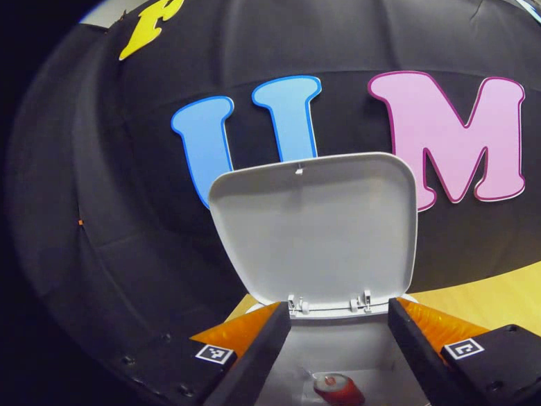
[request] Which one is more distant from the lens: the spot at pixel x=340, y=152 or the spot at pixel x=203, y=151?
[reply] spot at pixel x=203, y=151
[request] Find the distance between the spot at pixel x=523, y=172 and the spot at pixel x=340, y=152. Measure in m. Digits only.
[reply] 0.445
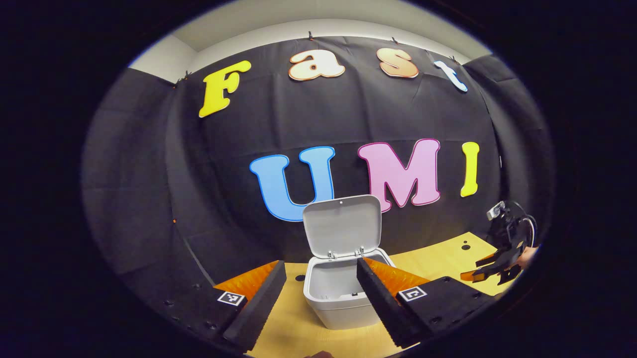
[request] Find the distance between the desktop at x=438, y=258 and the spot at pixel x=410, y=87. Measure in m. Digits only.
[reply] 0.951
